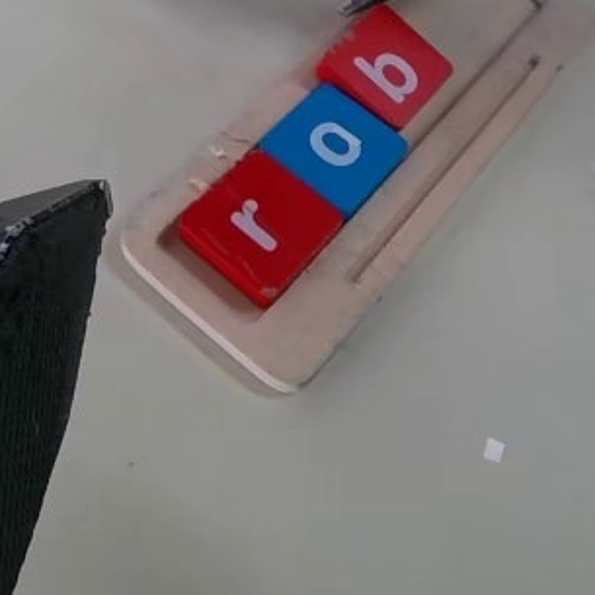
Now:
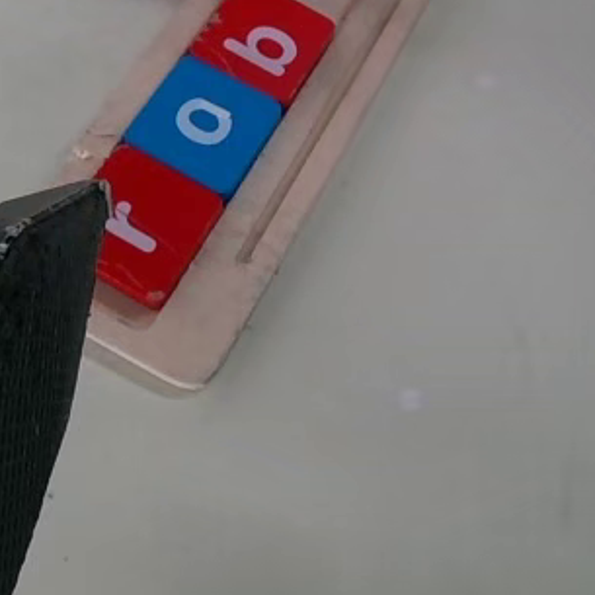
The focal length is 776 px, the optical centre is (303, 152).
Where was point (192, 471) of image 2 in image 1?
[275, 469]
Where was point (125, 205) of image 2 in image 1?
[252, 204]
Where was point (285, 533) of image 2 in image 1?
[359, 552]
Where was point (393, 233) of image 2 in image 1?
[497, 285]
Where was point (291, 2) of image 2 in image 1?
[429, 56]
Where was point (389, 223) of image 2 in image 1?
[494, 275]
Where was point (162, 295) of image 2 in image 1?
[275, 293]
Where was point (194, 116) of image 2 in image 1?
[327, 137]
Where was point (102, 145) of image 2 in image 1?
[236, 148]
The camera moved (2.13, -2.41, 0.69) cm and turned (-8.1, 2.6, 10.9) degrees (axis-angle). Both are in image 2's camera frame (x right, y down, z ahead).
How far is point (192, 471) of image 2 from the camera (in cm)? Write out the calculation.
Same point in image 1: (275, 469)
Lens distortion: small
Without the rotation = (275, 469) rotated by (8.1, -2.6, -10.9) degrees = (290, 351)
Shift in y = 351 - 471 = -120 px
Pixels from centre = 351 - 152 = 199 px
Depth = (focal length * move down - pixels from centre * move ahead) / shift = (776 * (-2.41) - 199 * 0.69) / (-120) = (-1870.16 - 137.31) / (-120) = -2007.47 / (-120) = 16.7 cm
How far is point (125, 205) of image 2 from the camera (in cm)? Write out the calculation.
Same point in image 1: (252, 204)
Lens distortion: small
Without the rotation = (252, 204) rotated by (8.1, -2.6, -10.9) degrees = (217, 107)
Shift in y = 107 - 205 = -98 px
Pixels from centre = 107 - 152 = -45 px
Depth = (focal length * move down - pixels from centre * move ahead) / shift = (776 * (-2.41) - (-45) * 0.69) / (-98) = (-1870.16 - (-31.05)) / (-98) = -1839.11 / (-98) = 18.8 cm
